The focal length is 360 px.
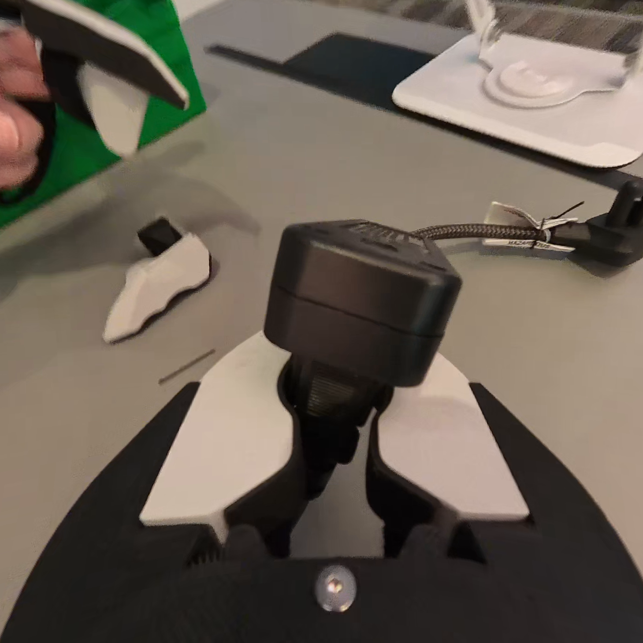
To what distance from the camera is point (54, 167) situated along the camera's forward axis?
13.85 inches

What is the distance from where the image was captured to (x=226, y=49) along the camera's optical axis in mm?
509

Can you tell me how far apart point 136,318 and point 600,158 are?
1.167ft

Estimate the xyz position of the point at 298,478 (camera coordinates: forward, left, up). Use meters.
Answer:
(0.075, 0.004, -0.034)

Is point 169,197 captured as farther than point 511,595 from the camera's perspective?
Yes

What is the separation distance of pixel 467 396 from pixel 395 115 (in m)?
0.34

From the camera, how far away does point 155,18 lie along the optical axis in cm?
33.8

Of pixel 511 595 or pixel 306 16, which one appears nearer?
pixel 511 595

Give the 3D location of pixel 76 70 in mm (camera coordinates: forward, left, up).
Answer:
(202, 126, 130)

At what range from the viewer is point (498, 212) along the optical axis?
9.12 inches

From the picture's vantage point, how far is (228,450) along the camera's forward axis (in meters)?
0.08

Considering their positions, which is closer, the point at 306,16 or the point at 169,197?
the point at 169,197

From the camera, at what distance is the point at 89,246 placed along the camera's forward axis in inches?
12.41

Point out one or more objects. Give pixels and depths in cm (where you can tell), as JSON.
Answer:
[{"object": "green bin", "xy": [163, 30], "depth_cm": 34.7}, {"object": "white stand", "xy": [559, 100], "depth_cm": 30.6}, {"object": "grey table", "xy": [559, 420], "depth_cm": 17.0}, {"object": "ribbed black power cord plug", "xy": [330, 402]}, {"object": "black power strip", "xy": [357, 296], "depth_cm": 6.7}, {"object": "dark mat", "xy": [353, 54], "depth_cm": 43.8}]

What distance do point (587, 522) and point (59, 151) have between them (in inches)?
17.53

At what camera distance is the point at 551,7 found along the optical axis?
2.11 m

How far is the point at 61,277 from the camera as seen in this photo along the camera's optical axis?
0.30 metres

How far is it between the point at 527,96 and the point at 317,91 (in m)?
0.21
